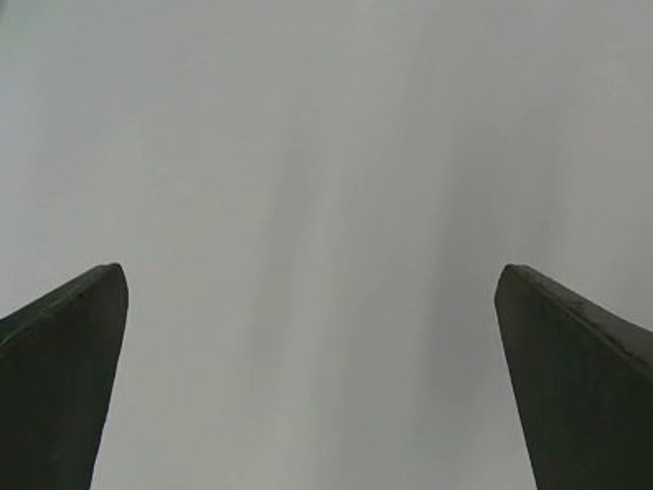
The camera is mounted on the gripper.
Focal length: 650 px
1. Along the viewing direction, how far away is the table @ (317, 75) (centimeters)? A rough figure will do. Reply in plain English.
Depth: 38 cm.
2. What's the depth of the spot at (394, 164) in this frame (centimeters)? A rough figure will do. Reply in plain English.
Roughly 35 cm from the viewpoint.
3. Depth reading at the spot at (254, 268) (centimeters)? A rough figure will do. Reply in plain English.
Roughly 36 cm.
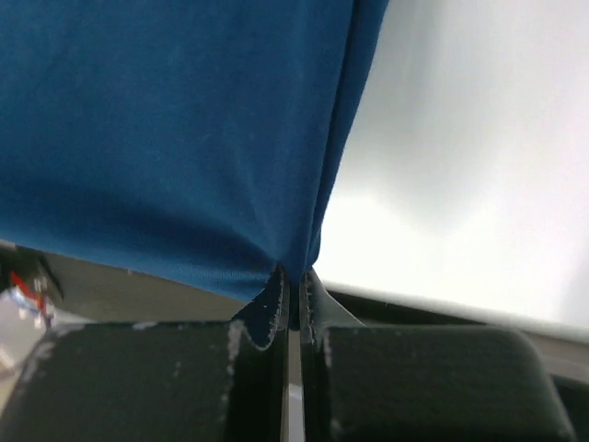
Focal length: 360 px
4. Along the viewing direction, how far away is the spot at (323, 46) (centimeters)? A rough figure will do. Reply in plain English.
Depth: 16 cm.
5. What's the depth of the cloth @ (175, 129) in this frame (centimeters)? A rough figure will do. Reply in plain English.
Roughly 21 cm from the viewpoint.
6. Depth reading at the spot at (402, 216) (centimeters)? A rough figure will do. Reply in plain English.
Roughly 23 cm.
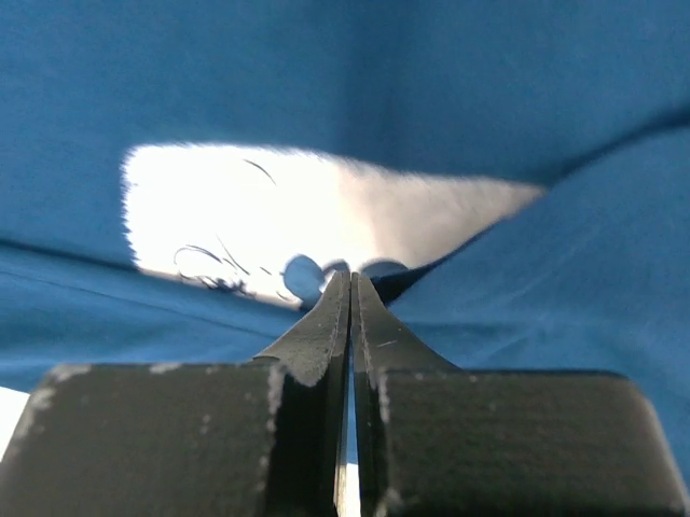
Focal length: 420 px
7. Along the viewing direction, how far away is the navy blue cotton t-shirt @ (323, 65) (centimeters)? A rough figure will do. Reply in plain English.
Depth: 17 cm.
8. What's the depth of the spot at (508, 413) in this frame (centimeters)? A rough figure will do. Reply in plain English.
Roughly 4 cm from the viewpoint.
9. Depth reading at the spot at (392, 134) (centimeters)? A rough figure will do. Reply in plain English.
Roughly 18 cm.
